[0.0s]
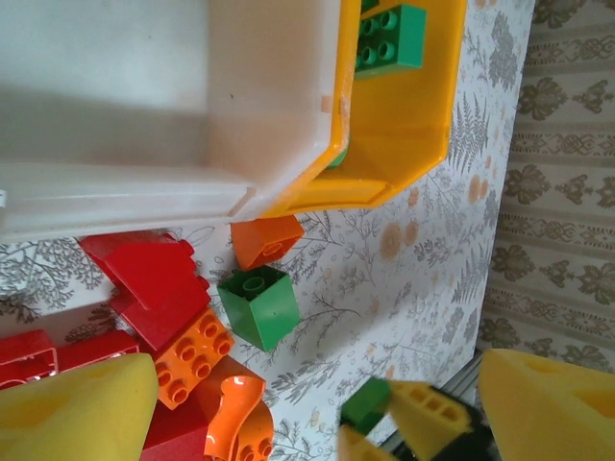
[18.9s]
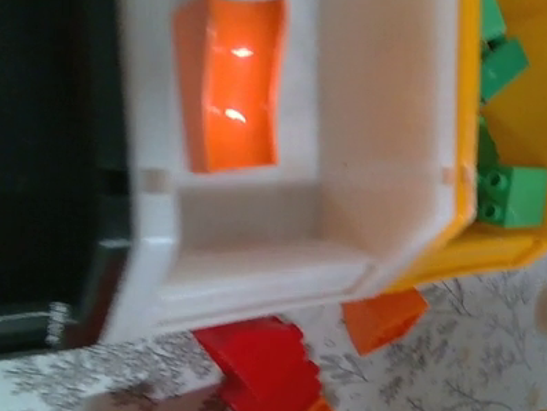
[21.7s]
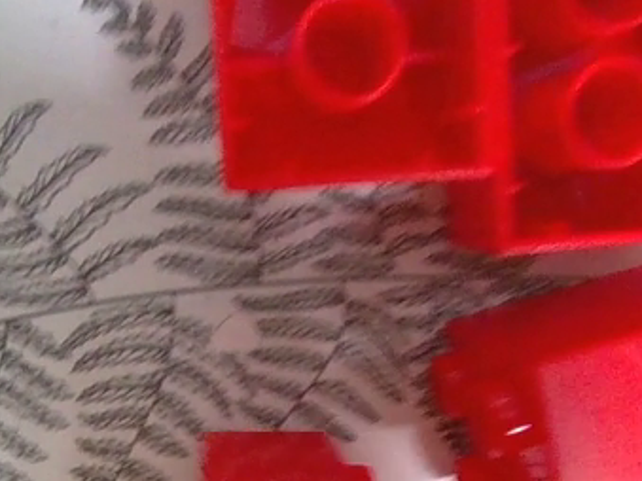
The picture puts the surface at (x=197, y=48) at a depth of 106 mm.
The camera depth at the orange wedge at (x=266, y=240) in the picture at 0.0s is 208 mm.
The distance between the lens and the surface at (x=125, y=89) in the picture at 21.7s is 105 mm.
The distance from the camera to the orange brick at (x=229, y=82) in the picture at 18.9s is 211 mm.
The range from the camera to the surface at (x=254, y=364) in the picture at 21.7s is 109 mm.
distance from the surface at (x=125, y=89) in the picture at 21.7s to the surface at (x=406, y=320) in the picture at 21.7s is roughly 53 mm
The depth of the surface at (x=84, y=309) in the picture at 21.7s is 105 mm.
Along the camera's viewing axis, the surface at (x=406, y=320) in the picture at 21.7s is 112 mm out.
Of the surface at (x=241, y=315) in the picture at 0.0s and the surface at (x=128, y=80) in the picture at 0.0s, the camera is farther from the surface at (x=241, y=315) in the picture at 0.0s.
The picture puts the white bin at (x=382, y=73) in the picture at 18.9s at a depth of 220 mm.
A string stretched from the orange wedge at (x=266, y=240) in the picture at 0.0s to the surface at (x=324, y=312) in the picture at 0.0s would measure 126 mm.
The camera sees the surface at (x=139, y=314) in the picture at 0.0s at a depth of 176 mm.
